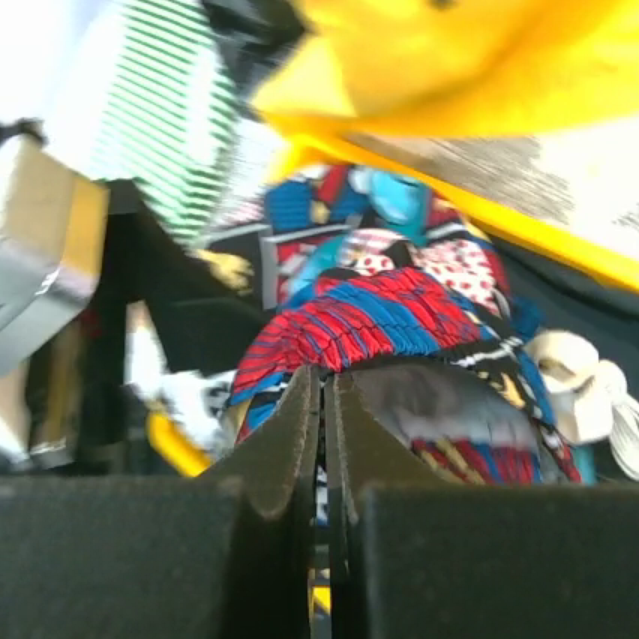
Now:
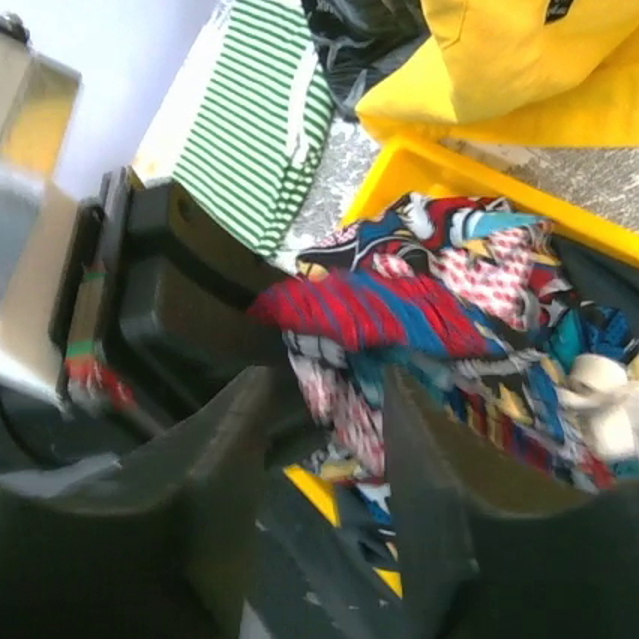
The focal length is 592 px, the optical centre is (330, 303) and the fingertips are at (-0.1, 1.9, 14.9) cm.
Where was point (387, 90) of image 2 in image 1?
[283, 85]
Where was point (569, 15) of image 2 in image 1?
[462, 2]
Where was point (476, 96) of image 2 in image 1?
[371, 89]
